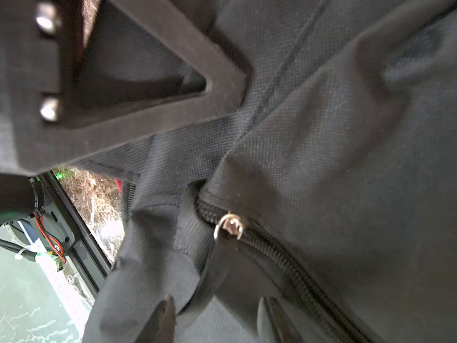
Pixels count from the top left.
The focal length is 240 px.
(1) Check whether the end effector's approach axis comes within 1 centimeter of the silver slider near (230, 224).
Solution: no
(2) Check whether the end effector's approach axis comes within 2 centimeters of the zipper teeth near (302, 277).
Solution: no
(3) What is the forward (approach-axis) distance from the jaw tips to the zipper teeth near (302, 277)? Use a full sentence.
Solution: The forward offset of the zipper teeth near (302, 277) from the gripper's fingertips along the gripper's pointing direction is 1.1 centimeters.
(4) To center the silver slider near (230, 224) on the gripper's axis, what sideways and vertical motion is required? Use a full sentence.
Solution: Move the gripper 0.5 centimeters to the right and 2.7 centimeters up.
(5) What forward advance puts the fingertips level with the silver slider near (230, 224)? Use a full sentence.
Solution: Only counting the approach direction, the silver slider near (230, 224) is forward of the fingertip plane by 1.8 centimeters.
